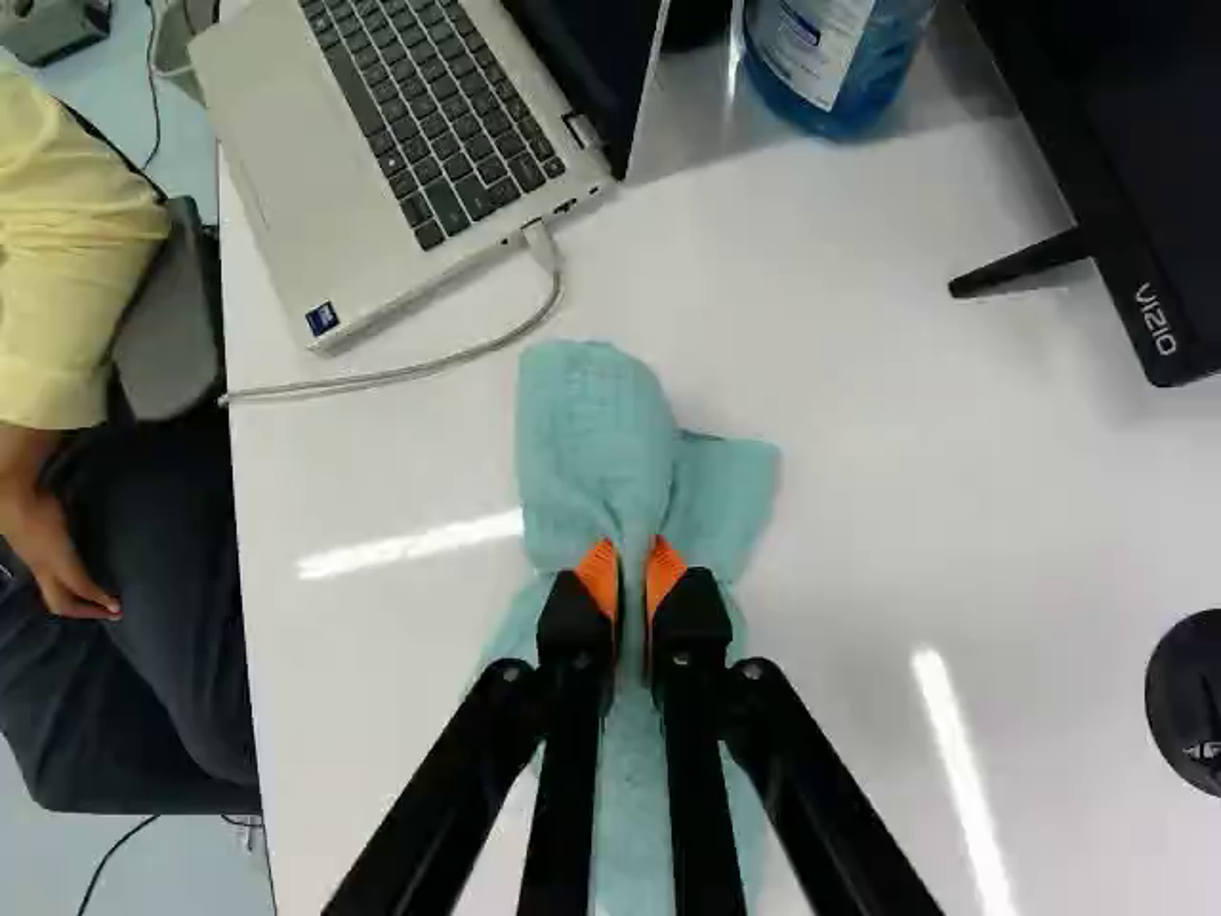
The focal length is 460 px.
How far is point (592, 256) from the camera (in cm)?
28.1
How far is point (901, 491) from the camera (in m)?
0.240
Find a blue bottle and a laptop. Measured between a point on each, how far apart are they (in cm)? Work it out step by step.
Blue bottle: pixel (828, 62), depth ≈ 23.8 cm
Laptop: pixel (401, 134), depth ≈ 29.5 cm
Gap in the image plane ≈ 25.5 cm
Depth gap = 29.5 - 23.8 = 5.7 cm
Distance = √(gap in the image plane² + depth gap²) = √(25.5² + 5.7²) = 26.1 cm
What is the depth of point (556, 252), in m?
0.278
